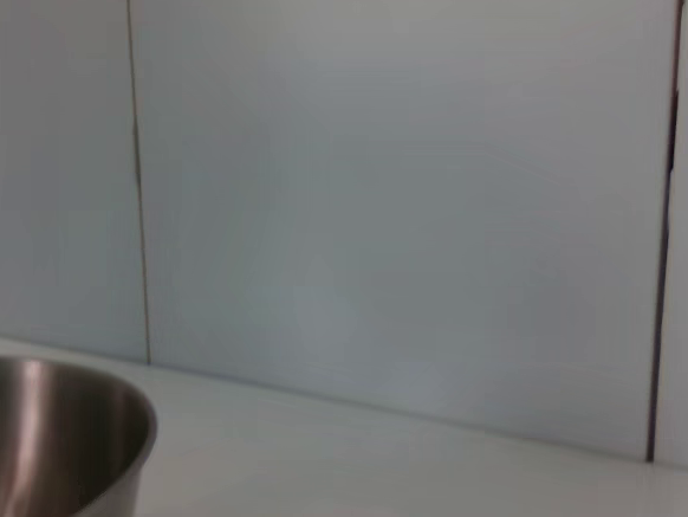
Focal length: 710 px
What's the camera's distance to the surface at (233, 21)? 54.4 centimeters
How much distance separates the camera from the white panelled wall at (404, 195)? 50.3 centimeters
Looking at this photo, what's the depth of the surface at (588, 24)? 43.2 centimeters
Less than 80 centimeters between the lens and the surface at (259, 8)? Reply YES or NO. YES
